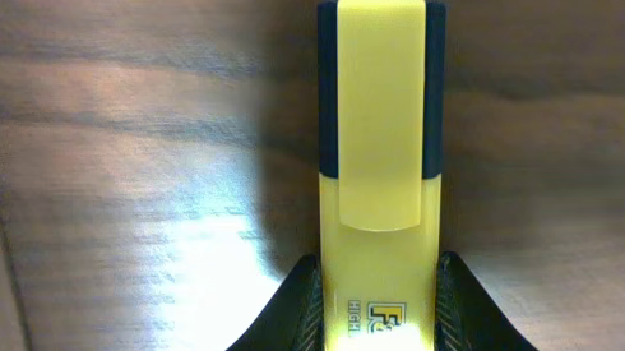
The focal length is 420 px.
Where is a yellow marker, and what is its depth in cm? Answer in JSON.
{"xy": [380, 33], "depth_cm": 7.1}
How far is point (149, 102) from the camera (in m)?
0.089
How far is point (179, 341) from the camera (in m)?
0.102
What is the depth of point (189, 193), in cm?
9.3
